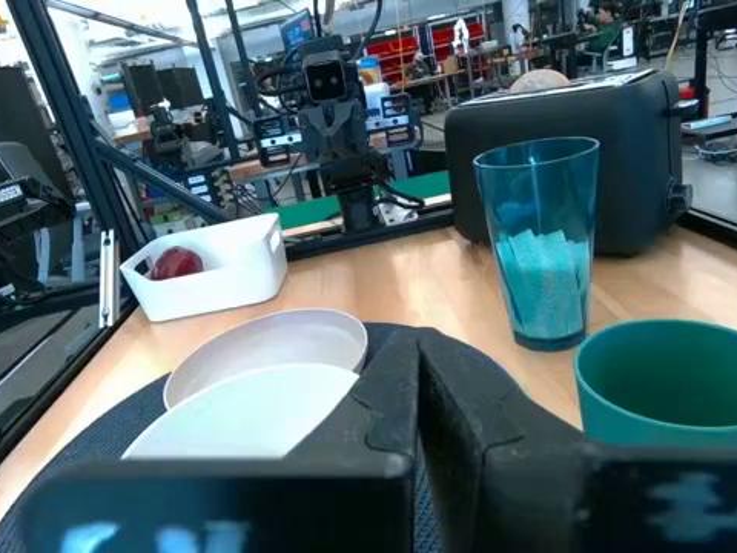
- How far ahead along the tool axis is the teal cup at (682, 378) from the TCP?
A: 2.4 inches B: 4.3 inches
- B: 4.3 inches
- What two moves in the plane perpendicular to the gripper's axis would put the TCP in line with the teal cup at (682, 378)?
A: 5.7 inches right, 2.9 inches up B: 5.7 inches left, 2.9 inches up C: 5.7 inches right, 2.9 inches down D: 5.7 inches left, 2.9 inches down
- C: 5.7 inches right, 2.9 inches down
